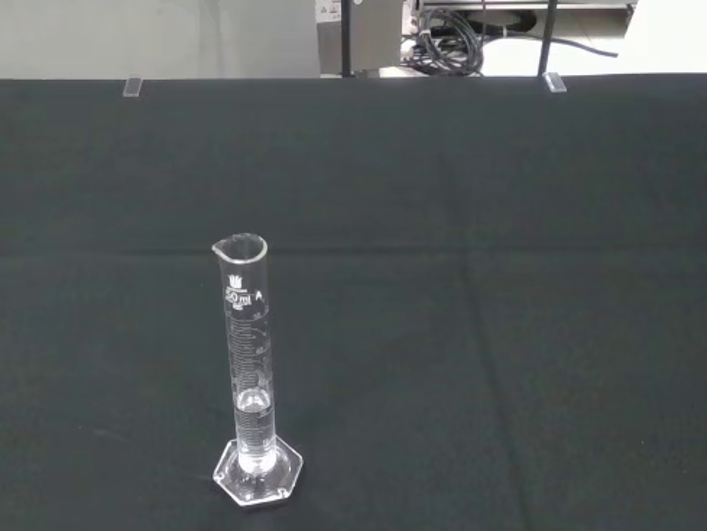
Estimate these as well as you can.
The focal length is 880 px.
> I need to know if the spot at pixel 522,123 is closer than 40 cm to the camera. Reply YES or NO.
NO
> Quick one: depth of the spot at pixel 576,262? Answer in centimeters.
Roughly 80.4 cm
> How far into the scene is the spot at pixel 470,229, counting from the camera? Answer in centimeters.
Roughly 83.8 cm
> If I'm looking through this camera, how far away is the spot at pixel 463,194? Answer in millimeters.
Roughly 883 mm
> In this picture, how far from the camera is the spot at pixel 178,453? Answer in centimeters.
Roughly 62.1 cm
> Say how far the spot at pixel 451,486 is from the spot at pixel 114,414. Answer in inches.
Roughly 9.9 in
